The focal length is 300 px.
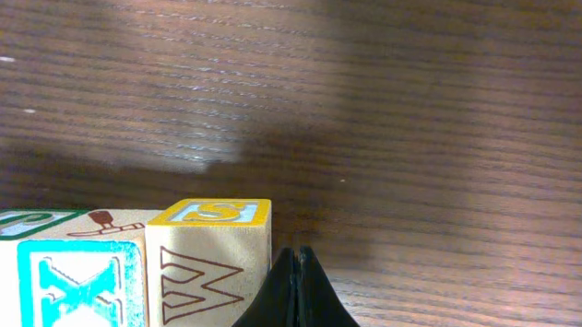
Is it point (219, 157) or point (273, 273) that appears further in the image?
point (219, 157)

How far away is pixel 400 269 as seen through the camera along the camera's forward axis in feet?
0.344

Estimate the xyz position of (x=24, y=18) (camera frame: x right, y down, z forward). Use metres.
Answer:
(-0.086, -0.046, 0.095)

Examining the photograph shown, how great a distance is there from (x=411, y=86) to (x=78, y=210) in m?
0.118

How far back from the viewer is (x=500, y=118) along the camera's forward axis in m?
0.100

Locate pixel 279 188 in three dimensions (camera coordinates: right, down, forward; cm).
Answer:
(-0.4, 0.8, 10.1)

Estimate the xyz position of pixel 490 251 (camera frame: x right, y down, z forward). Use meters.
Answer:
(0.070, 0.031, 0.105)

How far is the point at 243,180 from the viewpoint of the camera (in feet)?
0.331

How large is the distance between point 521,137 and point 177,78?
0.117 metres

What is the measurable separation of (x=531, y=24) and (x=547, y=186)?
55 millimetres

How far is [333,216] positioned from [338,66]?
5.0 cm

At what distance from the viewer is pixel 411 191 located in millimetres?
102

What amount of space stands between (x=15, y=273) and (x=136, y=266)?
0.030 meters

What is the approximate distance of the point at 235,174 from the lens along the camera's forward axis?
0.101m

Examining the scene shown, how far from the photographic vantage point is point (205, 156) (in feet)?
0.327

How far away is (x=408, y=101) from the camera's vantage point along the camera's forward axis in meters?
0.099

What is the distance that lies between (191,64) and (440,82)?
8.2 cm

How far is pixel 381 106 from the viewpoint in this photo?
0.099 m

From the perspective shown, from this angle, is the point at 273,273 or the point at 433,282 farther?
the point at 433,282

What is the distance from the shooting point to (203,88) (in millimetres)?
98
